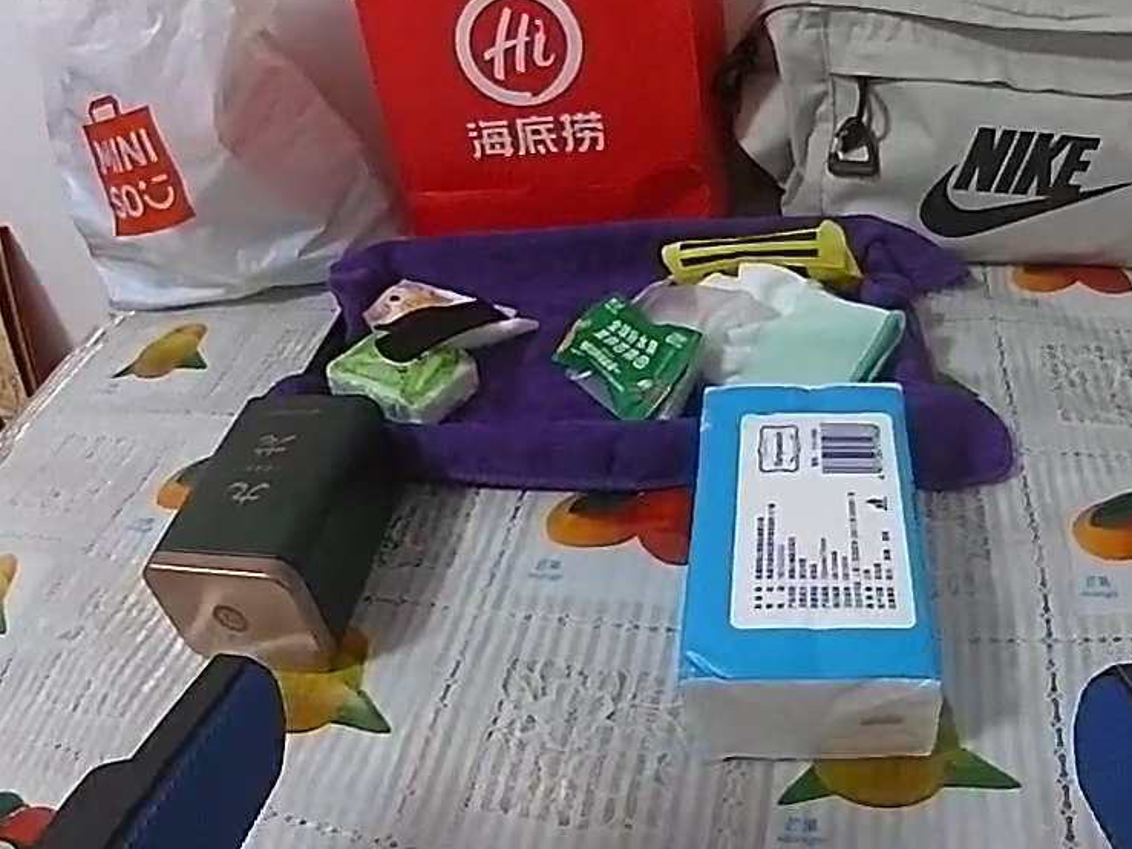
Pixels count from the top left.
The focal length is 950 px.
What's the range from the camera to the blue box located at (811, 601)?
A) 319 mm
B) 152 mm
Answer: A) 319 mm
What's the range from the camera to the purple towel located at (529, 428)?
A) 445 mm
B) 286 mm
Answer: A) 445 mm
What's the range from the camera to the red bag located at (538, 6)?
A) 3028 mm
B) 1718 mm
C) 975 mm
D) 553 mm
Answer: D) 553 mm
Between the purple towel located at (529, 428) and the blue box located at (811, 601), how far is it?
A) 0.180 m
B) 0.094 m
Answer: A) 0.180 m
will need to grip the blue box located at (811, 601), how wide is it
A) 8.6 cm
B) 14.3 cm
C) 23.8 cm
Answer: A) 8.6 cm
